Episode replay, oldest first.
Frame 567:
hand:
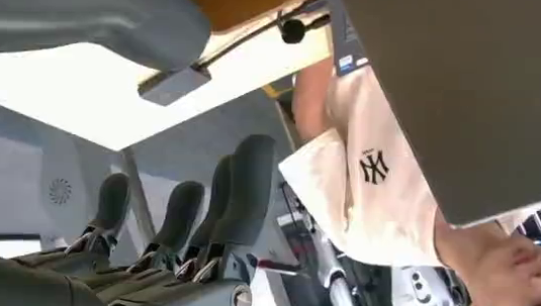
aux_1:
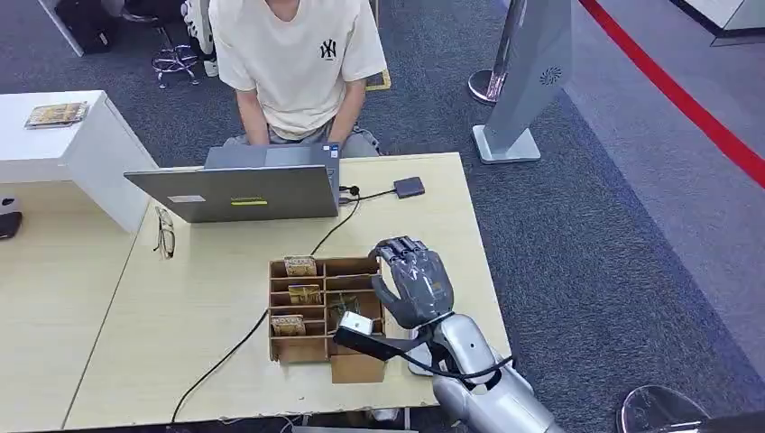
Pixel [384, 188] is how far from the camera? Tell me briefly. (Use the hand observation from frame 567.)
Depth: 0.866 meters.
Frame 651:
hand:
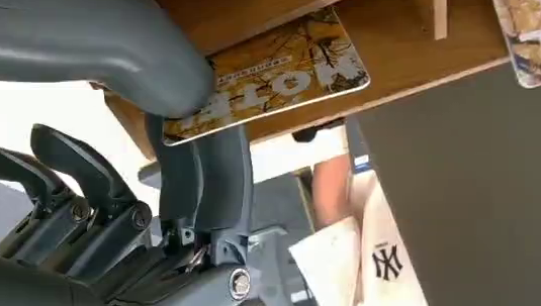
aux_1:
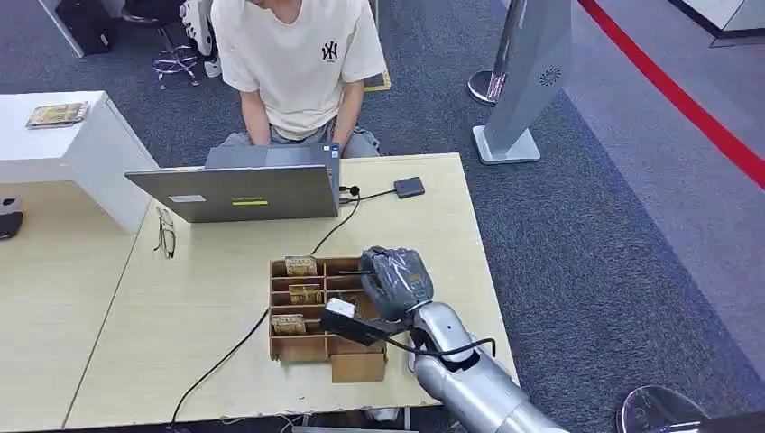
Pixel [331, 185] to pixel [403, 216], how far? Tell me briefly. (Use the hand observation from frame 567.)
Roughly 0.157 meters in a straight line.
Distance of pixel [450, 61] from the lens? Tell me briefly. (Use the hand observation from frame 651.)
I'd say 0.149 meters.
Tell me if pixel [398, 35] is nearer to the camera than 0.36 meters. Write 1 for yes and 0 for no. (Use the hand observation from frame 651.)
1
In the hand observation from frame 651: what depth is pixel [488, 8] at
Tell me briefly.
It's about 0.156 meters away.
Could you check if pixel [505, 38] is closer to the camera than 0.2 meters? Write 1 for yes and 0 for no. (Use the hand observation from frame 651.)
1
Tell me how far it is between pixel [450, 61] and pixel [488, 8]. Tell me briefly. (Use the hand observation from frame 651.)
Approximately 0.023 meters.
